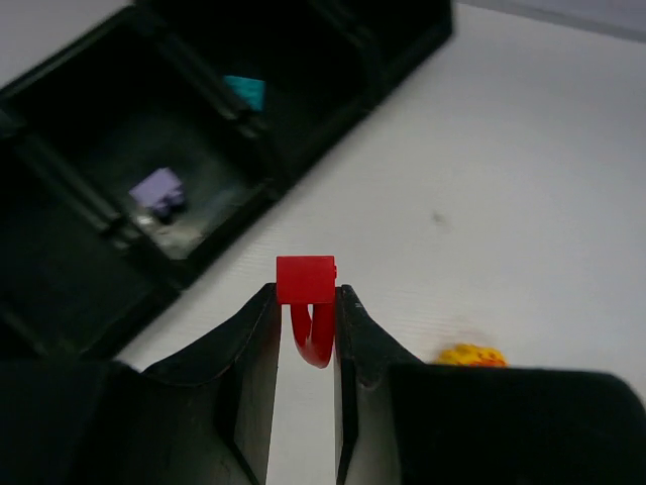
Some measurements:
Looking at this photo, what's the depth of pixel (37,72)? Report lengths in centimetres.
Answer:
Looks like 26.8cm.
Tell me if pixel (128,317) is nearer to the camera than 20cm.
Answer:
no
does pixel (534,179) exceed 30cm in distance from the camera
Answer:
yes
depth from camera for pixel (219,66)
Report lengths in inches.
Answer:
The camera is 14.3in from pixel (219,66).
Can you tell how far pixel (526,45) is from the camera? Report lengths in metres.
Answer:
Maybe 0.448m.
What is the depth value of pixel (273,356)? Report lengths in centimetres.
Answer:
It's about 13.0cm away.
